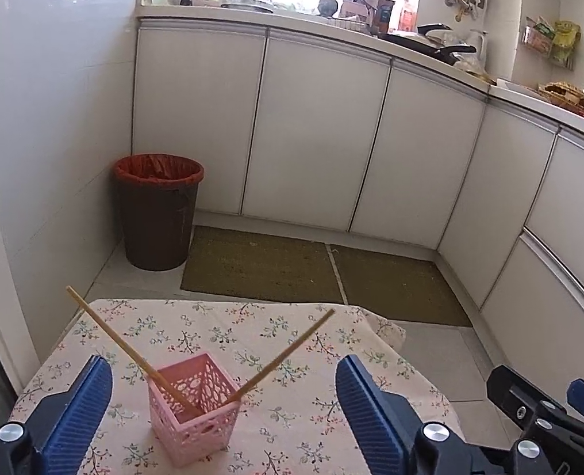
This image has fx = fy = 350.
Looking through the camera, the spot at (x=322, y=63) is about 102 cm away.
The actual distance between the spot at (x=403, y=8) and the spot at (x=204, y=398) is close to 181 cm.
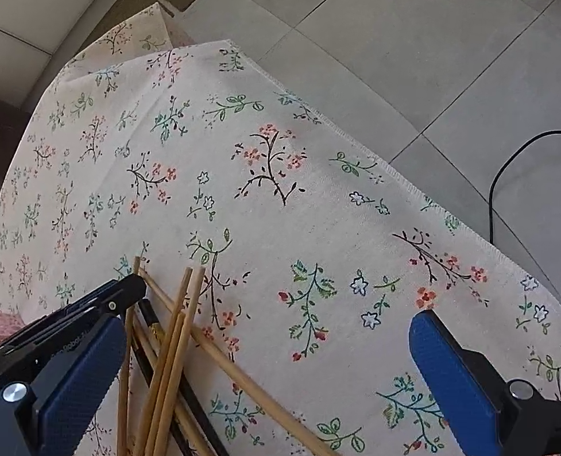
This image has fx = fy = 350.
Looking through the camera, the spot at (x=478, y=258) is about 18 cm away.
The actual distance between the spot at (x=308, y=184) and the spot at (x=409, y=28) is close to 42 cm.
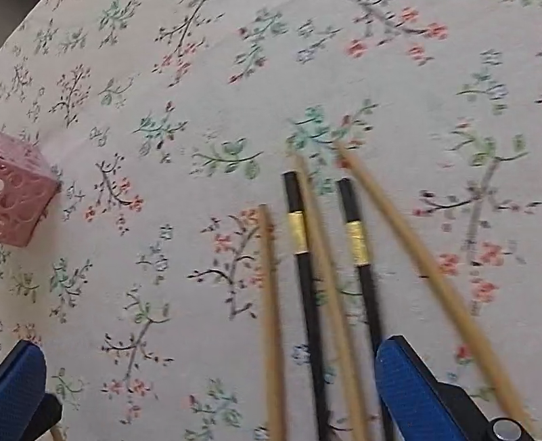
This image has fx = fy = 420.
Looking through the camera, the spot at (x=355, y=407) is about 17 cm away.
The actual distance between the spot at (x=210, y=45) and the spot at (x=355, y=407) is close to 23 cm.
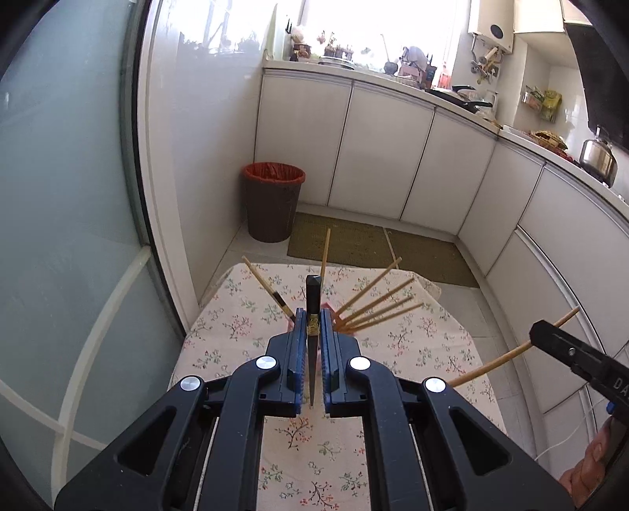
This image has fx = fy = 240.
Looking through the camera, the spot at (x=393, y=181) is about 113 cm away.
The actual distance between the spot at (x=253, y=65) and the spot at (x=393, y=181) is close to 85 cm.
